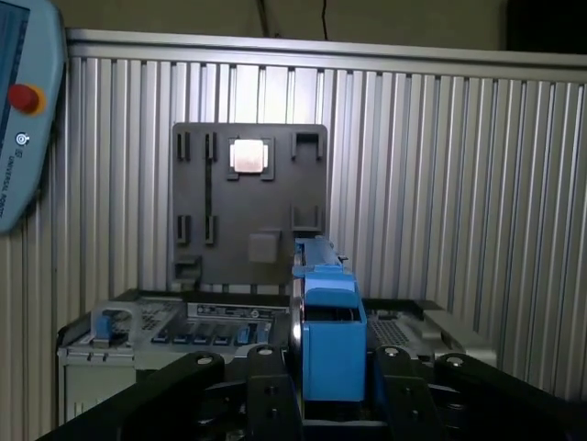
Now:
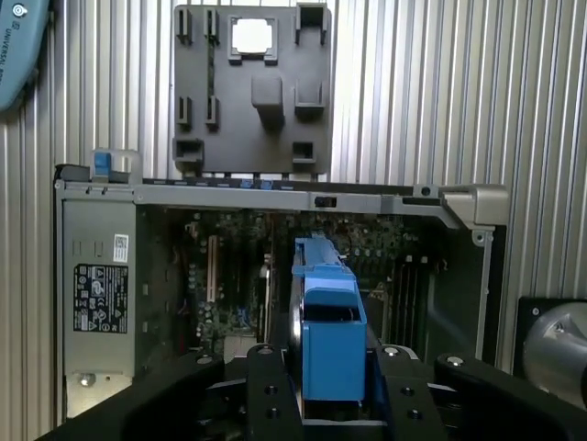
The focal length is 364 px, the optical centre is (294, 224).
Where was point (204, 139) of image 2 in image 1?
[202, 253]
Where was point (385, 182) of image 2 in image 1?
[381, 292]
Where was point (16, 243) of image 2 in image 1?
[19, 353]
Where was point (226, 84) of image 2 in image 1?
[223, 200]
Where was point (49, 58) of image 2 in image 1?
[51, 174]
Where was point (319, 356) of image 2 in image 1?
moved
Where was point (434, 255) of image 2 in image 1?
hidden
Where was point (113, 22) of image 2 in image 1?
[112, 139]
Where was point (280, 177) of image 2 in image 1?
[277, 290]
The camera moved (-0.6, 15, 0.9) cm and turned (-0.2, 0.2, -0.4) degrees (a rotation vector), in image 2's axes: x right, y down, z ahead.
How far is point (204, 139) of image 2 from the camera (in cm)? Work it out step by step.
Match in image 1: (202, 253)
Lens distortion: small
Without the rotation = (202, 253) rotated by (0.2, -0.2, 0.4) degrees = (200, 251)
Disparity in y = 251 − 139 = 112 px
Pixels from centre = 251 − 224 = 27 px
Depth = (focal length × move down − pixels from centre × move ahead) / disparity = (364 × 15 − 27 × 0.9) / 112 = (5460 − 24.3) / 112 = 5435.7 / 112 = 48.5 cm
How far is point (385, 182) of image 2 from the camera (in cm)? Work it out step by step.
Match in image 1: (381, 292)
Lens distortion: small
Without the rotation = (381, 292) rotated by (0.2, -0.2, 0.4) degrees = (379, 291)
Disparity in y = 291 − 182 = 109 px
Pixels from centre = 291 − 224 = 67 px
Depth = (focal length × move down − pixels from centre × move ahead) / disparity = (364 × 15 − 67 × 0.9) / 109 = (5460 − 60.3) / 109 = 5399.7 / 109 = 49.5 cm
